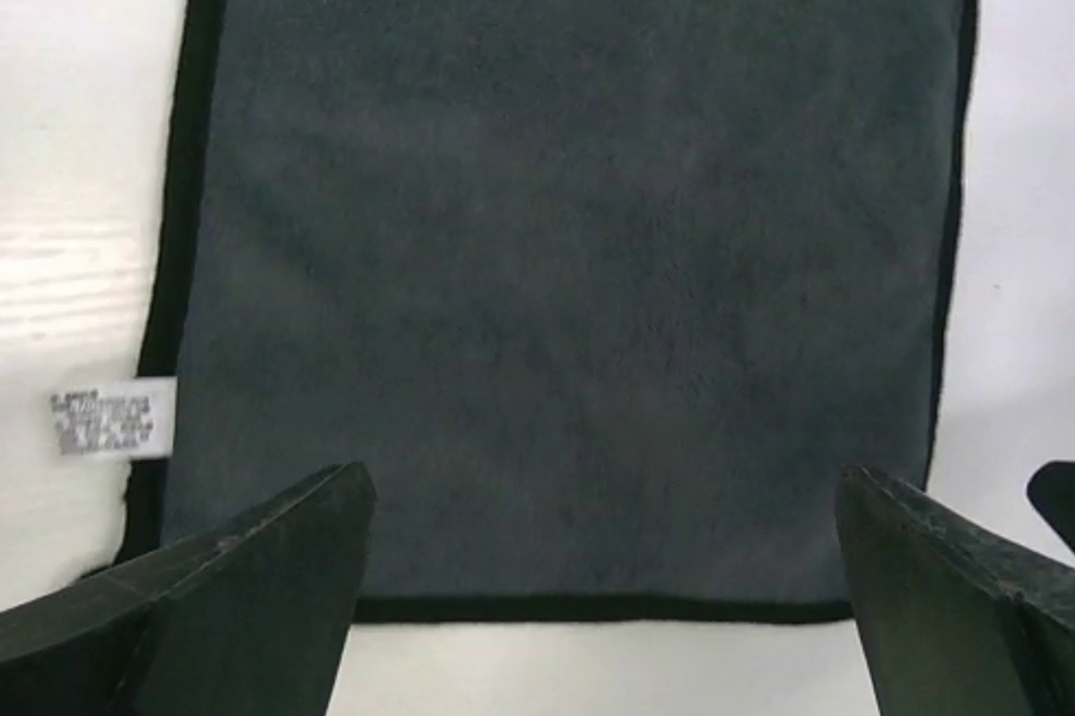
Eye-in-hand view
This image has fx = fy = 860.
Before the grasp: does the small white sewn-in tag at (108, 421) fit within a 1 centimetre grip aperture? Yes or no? no
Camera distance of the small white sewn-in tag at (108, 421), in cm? Roughly 23.3 centimetres.
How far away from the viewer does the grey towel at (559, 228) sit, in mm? Estimated at 285 millimetres.
